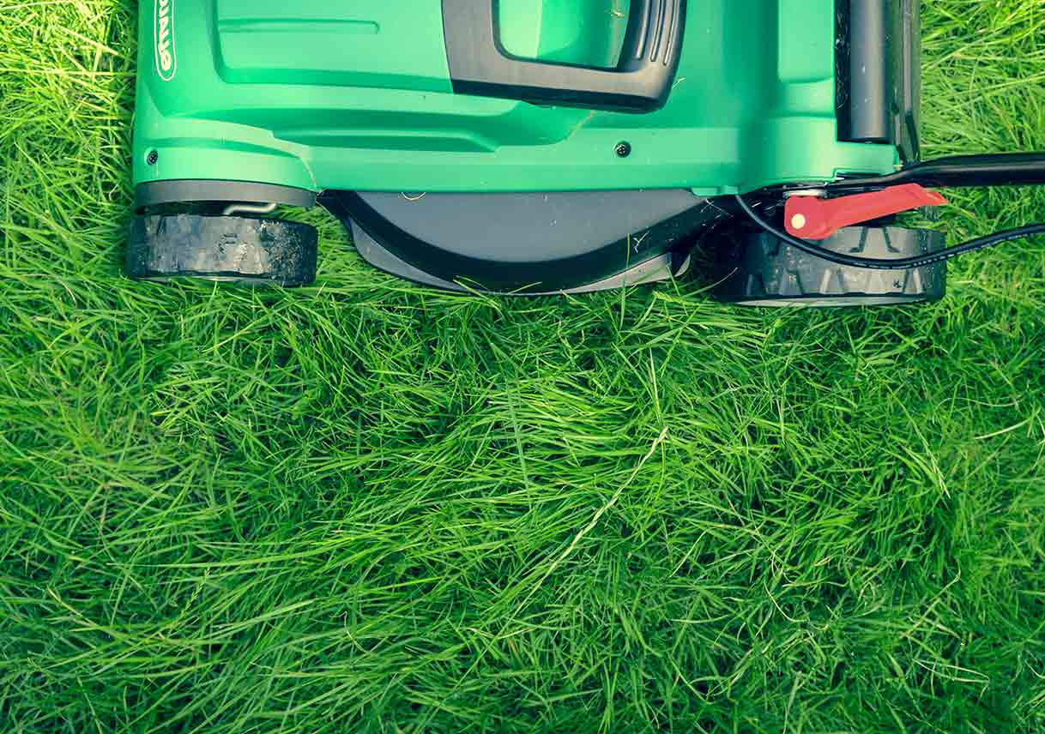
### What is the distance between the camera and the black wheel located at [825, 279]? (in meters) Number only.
0.780

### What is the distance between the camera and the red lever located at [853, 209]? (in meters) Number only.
0.740

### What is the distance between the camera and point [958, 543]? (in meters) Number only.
0.897

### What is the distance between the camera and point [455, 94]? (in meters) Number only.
0.741

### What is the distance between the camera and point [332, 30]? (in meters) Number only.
0.720

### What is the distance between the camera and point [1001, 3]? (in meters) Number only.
0.953

